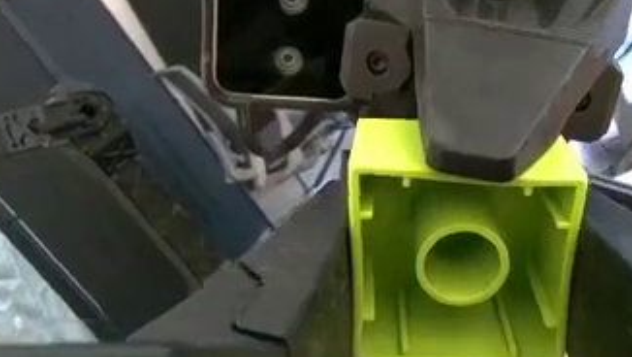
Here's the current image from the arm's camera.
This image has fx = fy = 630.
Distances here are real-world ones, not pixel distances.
Q1. How far apart, point to point, are the point at (444, 295) and the point at (557, 92)?
A1. 1.3in

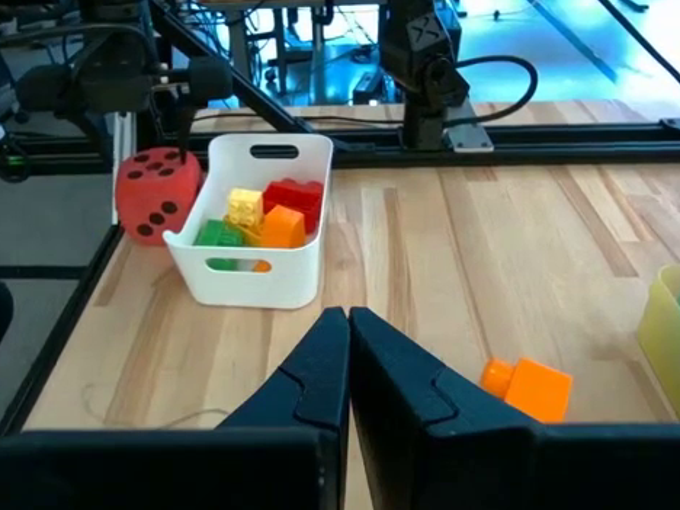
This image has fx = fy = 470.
Q2. How far apart, point to point, are the point at (114, 231) and the point at (311, 350)?
A2. 20.3in

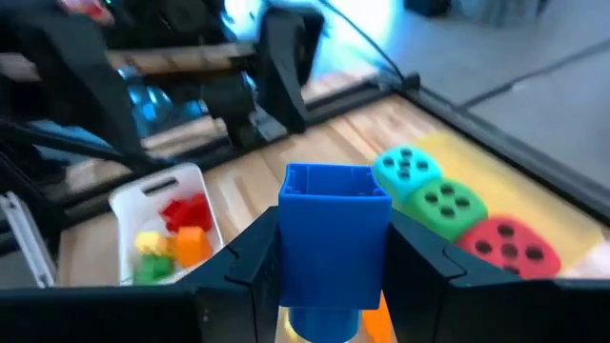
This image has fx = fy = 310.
Q3. How far apart, point to point, are the point at (36, 132) and the point at (313, 263)?
A3. 20.5in

